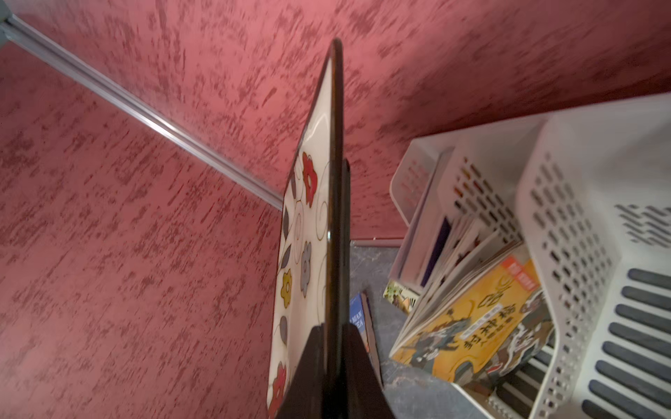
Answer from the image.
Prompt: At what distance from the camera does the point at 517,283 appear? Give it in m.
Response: 0.242m

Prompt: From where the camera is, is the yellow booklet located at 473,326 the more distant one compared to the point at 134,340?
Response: no

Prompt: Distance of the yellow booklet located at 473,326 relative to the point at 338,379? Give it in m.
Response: 0.263m

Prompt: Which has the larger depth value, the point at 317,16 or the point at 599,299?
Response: the point at 599,299

